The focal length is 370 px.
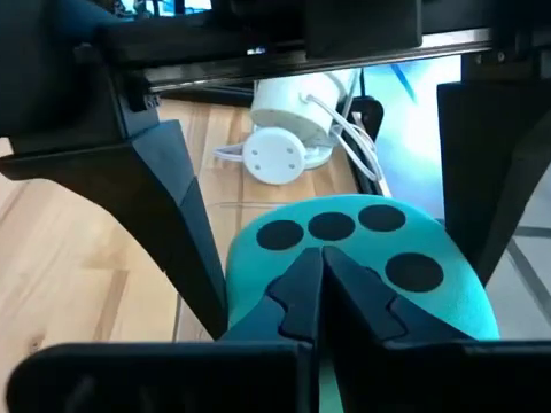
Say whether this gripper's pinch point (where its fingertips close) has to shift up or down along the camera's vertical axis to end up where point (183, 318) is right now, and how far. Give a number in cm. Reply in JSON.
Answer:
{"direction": "down", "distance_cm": 7.0}

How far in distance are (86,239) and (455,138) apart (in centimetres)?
32.0

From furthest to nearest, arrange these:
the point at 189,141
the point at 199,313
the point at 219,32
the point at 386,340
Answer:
the point at 189,141
the point at 199,313
the point at 219,32
the point at 386,340

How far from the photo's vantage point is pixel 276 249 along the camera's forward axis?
0.127m

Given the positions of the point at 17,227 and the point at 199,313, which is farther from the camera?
the point at 17,227

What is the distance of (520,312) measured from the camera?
139.9 cm

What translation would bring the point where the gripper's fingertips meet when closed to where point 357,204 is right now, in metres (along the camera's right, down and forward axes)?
(0.016, -0.018, 0.033)

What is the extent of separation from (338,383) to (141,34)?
0.307ft

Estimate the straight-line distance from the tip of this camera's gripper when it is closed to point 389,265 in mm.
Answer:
22

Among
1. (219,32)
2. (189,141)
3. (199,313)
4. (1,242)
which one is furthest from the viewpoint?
(189,141)

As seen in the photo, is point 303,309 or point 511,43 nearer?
point 303,309

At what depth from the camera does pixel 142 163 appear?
8.2 centimetres

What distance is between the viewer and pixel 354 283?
8.1cm

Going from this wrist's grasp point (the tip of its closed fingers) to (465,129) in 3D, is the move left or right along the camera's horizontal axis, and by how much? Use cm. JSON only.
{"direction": "right", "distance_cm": 4.5}

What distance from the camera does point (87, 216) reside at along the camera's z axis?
35.9cm

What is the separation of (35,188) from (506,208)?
40.7 cm

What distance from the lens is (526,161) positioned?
9.9 cm

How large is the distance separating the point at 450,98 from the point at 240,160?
31.3cm

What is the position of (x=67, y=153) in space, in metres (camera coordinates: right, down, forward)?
(-0.042, -0.011, 0.076)

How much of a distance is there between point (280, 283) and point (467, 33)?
0.080 meters

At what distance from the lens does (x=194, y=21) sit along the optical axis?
0.084 metres

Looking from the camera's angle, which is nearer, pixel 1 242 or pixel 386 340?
pixel 386 340

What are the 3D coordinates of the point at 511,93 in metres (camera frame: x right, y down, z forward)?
(0.062, -0.030, 0.095)

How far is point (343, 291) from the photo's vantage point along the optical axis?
0.082m

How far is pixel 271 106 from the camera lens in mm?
387

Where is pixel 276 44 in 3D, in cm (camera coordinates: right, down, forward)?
(0.0, -3.8, 8.6)

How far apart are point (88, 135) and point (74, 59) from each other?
0.015 metres
